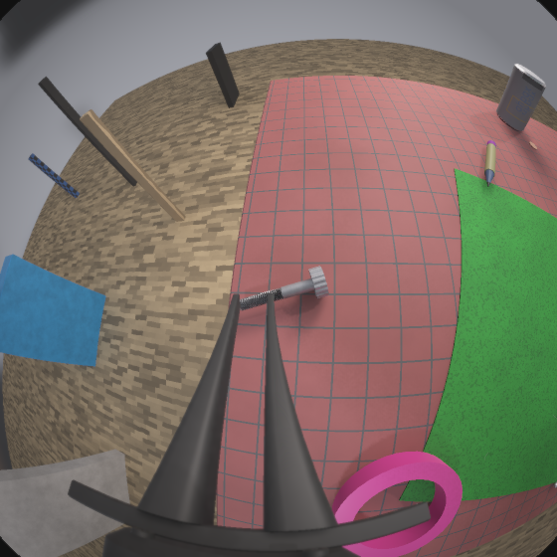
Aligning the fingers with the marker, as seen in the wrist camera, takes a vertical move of 10 cm up.
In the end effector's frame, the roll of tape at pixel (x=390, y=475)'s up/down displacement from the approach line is 10 cm down.
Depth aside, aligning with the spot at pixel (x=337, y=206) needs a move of 7 cm to the right and 2 cm up.
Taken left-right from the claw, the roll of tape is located 9 cm to the right.
